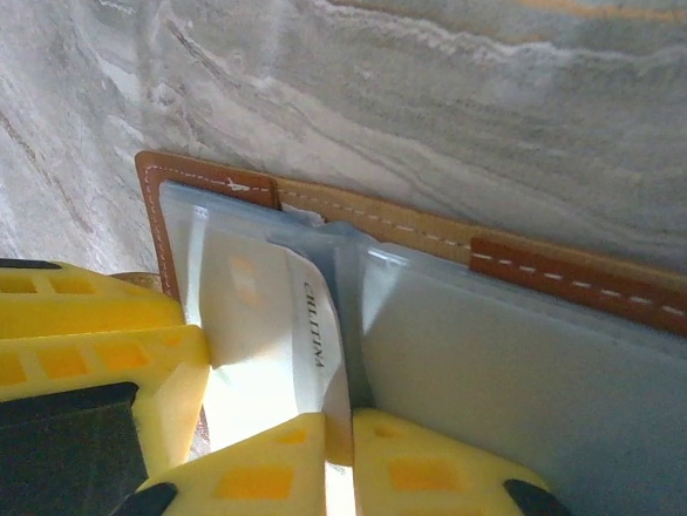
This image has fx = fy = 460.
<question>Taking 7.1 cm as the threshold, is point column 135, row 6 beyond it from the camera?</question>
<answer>yes</answer>
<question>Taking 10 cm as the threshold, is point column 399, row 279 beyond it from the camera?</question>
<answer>no</answer>
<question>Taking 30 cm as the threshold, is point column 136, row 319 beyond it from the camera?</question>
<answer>no</answer>
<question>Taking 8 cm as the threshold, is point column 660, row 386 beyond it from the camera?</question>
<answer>no</answer>
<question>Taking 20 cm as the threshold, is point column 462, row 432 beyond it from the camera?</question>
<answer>no</answer>
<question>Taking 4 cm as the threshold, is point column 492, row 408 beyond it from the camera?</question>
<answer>yes</answer>
